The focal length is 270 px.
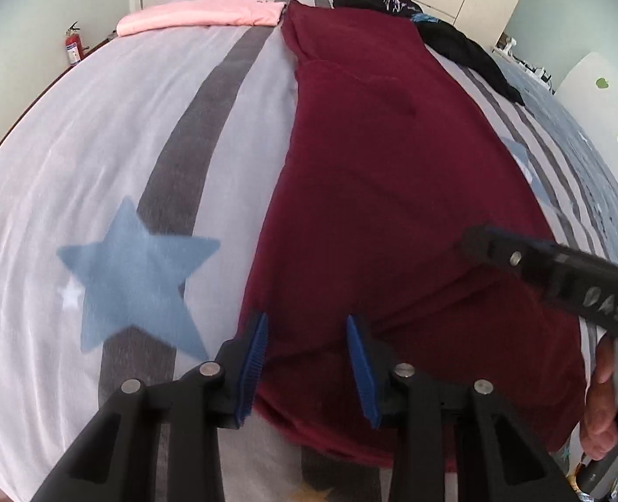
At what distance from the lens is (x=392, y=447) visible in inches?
3.62

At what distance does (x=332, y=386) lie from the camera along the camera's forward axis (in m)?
0.106

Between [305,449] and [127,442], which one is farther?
[305,449]

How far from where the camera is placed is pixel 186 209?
135mm

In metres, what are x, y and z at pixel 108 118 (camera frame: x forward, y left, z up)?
(0.162, 0.173, 0.113)

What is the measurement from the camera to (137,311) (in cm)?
10.6

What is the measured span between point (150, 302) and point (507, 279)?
21.1 centimetres

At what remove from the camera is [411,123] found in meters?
0.193

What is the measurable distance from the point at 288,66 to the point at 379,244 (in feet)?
0.718

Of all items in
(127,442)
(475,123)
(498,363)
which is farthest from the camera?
(475,123)

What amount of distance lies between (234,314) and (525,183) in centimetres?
28.5

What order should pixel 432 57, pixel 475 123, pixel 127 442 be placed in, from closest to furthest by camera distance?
pixel 127 442 → pixel 475 123 → pixel 432 57

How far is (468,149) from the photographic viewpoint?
7.78 inches

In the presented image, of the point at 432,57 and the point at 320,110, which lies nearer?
the point at 320,110

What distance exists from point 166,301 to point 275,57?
0.887 feet

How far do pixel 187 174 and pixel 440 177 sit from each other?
0.171m

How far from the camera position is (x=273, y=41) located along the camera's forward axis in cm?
26.5

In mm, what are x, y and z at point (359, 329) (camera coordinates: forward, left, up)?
(101, -20, -31)

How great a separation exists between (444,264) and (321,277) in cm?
7.2

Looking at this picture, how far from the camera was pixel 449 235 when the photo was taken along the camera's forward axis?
5.88 inches

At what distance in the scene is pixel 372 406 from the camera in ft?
0.220

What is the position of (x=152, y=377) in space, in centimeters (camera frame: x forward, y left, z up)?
(9.4, 6.9, -5.6)

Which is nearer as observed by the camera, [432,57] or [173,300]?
[173,300]
